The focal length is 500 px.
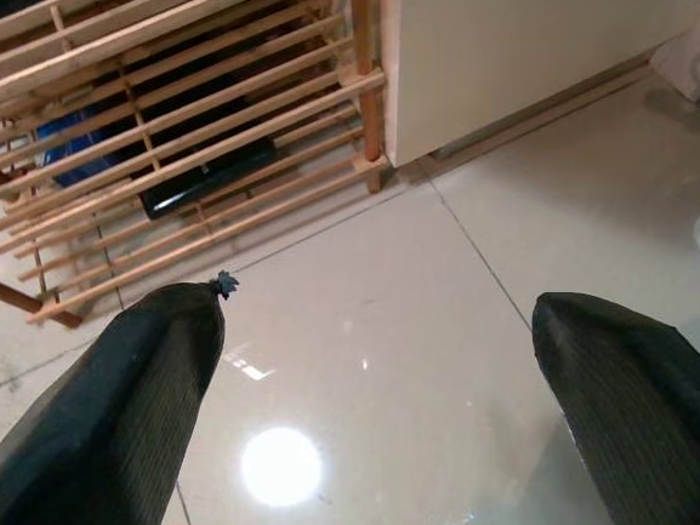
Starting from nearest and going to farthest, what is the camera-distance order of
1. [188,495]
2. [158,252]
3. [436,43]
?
[436,43]
[188,495]
[158,252]

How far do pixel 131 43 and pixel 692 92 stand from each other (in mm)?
941

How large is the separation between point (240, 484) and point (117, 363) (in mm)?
722

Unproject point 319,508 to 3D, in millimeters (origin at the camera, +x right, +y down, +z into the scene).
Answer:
(-43, 342, 686)

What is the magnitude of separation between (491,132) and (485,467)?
56.0 centimetres

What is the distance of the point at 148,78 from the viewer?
61.7 centimetres

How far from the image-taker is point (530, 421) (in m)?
0.707

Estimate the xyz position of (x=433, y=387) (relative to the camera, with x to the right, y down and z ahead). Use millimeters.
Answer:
(123, 185, 735)

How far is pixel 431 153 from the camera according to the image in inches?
34.77

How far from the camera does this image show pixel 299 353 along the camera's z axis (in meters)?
0.770

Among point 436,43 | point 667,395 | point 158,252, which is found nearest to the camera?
point 667,395

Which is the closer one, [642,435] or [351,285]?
[642,435]

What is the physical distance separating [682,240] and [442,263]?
16.02 inches

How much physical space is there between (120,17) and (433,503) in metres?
0.679

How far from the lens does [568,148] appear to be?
2.859ft

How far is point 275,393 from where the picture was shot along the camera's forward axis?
0.750 meters

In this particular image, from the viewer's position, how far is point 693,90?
88.4 cm

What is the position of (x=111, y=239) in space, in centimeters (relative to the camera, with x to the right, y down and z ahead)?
(-40.3, -3.9, 81.7)

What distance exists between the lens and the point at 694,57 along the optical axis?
0.869 metres

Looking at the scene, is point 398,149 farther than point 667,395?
Yes

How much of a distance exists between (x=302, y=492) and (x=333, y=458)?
0.203 ft

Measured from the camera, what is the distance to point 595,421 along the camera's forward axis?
0.266 ft

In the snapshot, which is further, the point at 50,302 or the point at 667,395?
the point at 50,302
